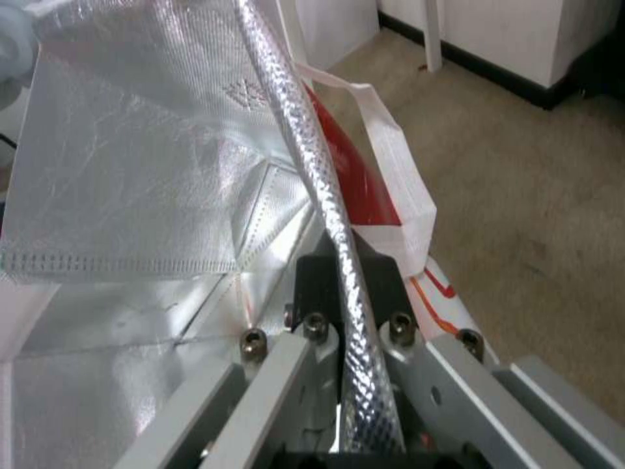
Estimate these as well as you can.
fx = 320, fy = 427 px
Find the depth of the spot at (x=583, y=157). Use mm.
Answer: Its depth is about 807 mm.
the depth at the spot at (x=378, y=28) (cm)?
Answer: About 154.6 cm.
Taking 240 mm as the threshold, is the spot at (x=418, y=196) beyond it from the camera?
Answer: Nope.
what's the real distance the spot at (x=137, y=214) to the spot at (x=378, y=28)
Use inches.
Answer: roughly 62.5 in
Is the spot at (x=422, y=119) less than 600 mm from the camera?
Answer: Nope.
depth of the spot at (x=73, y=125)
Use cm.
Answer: Depth: 19.6 cm.
